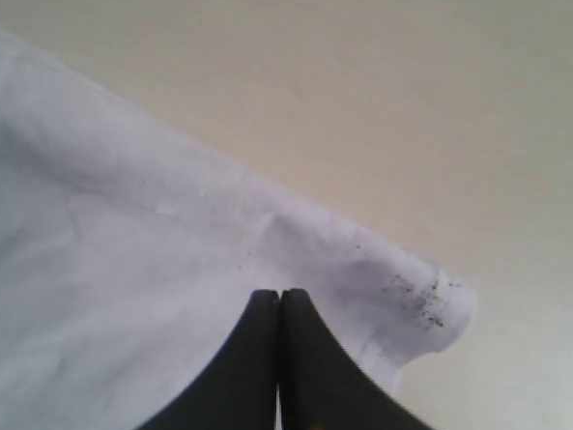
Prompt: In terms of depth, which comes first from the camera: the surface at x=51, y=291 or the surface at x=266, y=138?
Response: the surface at x=51, y=291

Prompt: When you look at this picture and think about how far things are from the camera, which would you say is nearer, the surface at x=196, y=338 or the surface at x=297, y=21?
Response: the surface at x=196, y=338

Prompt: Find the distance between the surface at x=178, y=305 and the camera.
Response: about 16.9 cm

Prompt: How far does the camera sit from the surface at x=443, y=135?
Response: about 21.2 cm

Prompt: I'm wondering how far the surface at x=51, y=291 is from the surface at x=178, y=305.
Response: about 4.1 cm

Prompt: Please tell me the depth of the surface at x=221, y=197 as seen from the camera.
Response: about 17.8 cm

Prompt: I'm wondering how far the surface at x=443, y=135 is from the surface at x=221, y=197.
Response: about 10.4 cm

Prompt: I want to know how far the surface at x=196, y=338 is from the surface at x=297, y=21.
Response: about 13.3 cm

